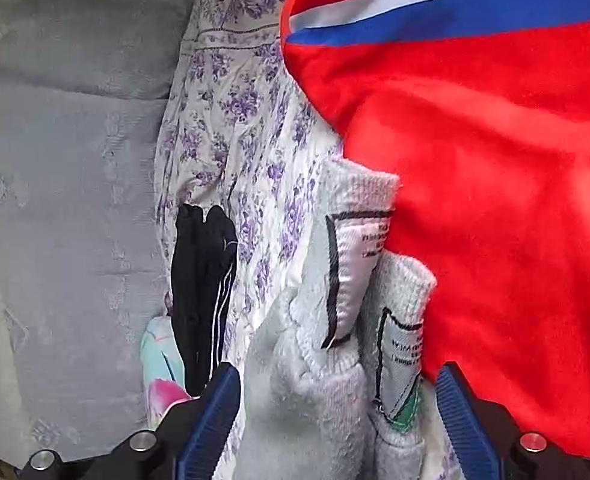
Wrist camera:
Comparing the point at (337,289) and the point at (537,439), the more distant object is the point at (337,289).
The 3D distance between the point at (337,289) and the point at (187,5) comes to 31 inches.
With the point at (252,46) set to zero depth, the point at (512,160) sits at -19 inches.
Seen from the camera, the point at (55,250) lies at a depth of 33 inches.
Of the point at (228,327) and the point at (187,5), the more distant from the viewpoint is the point at (187,5).
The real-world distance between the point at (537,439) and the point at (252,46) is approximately 26 inches.
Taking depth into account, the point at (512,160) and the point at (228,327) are 19 inches apart.
